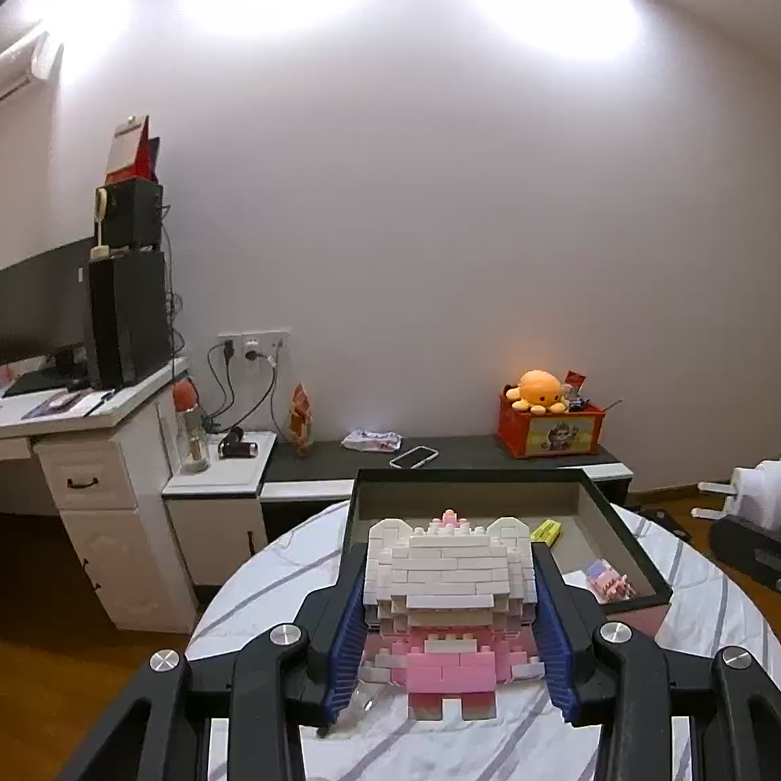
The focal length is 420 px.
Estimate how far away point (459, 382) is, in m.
1.450
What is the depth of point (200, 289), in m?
1.116
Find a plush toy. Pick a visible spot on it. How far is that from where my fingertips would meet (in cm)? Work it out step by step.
Where the fingertips would meet: pixel (444, 554), depth: about 13.1 cm
Plush toy: pixel (537, 392), depth: about 131.0 cm
Ahead = object depth - fingertip depth = 131.0 - 13.1 = 117.9 cm
Right of the fingertips: about 29.3 cm
Down from the fingertips: about -20.2 cm
Distance = sqrt(ahead^2 + right^2 + down^2) = sqrt(117.9^2 + 29.3^2 + (-20.2)^2) = 123.2 cm
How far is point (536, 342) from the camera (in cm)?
144.9
